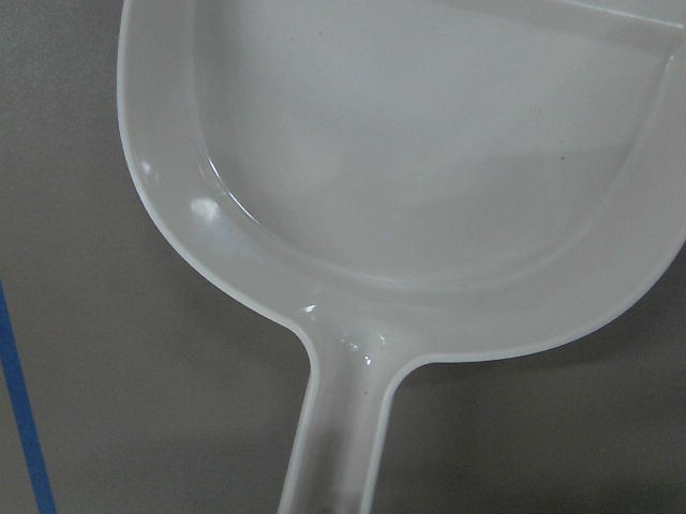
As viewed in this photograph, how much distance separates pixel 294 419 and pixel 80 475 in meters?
0.117

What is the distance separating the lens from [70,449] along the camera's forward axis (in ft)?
0.840

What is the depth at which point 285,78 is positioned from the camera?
223 mm

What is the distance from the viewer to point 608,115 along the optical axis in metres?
0.221

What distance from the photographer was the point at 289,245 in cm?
23.4

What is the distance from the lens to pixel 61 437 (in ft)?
0.838

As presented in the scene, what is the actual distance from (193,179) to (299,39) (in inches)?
3.12

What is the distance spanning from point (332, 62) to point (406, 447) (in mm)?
185

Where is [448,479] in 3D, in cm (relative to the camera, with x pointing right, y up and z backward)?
(5.2, -10.9, -24.7)

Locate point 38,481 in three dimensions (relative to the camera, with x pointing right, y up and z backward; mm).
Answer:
(-160, -116, -260)

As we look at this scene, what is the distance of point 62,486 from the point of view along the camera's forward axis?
260mm

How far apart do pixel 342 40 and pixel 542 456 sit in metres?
0.217

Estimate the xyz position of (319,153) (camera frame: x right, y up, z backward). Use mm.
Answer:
(-11, 48, -226)

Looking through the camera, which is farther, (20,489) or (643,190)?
(20,489)

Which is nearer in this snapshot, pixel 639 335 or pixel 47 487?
pixel 639 335

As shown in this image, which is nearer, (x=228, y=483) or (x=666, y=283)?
(x=666, y=283)

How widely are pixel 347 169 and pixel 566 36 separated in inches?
4.37

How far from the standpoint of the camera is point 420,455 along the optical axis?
0.808 ft

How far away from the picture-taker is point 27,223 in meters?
0.240

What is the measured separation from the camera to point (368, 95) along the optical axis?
8.74 inches

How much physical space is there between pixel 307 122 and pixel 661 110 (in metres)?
0.157
